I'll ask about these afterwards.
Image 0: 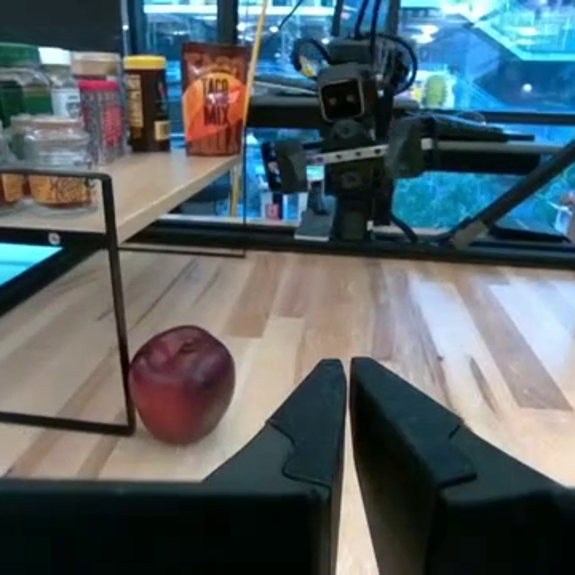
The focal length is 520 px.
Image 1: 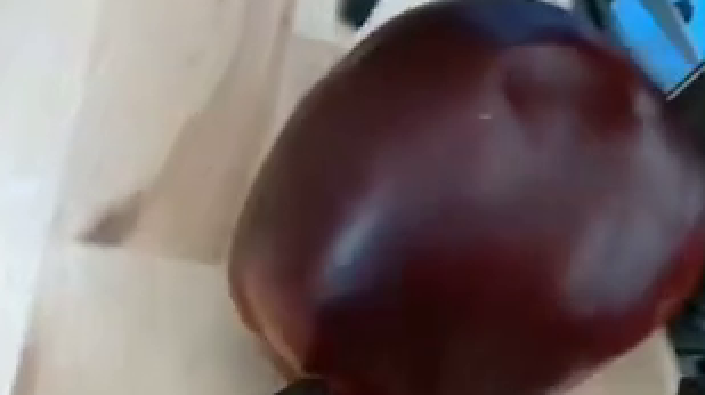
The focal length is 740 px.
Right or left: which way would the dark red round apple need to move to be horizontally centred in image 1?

Left

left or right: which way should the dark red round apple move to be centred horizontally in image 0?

Right

